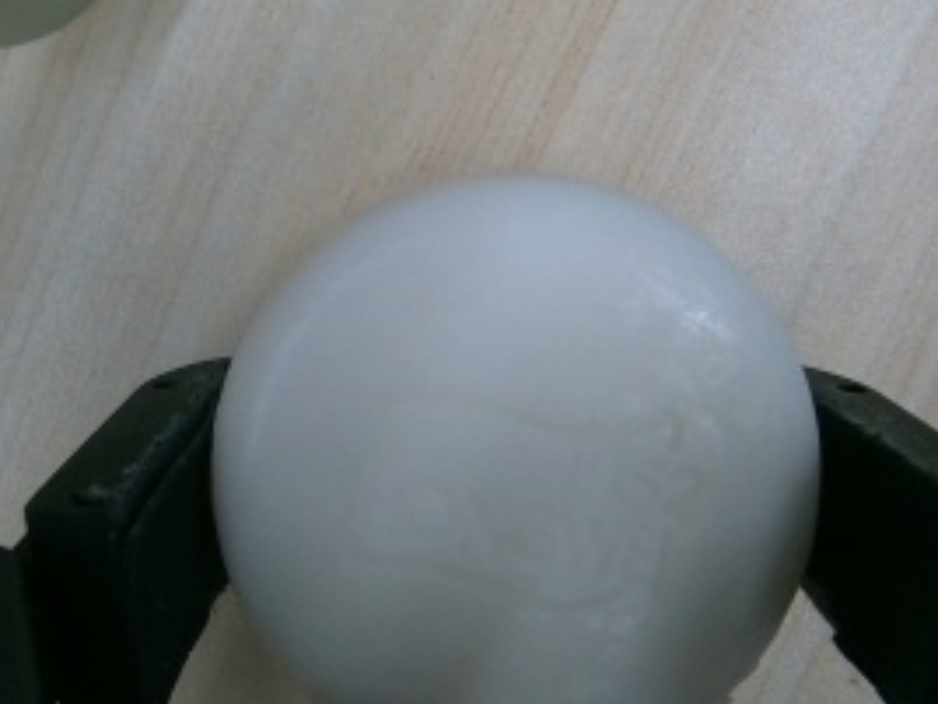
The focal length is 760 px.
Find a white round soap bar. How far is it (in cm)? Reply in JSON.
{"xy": [516, 432], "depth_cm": 7.0}
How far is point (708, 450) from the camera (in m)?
0.072
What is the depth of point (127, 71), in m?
0.107
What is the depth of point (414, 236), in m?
0.074
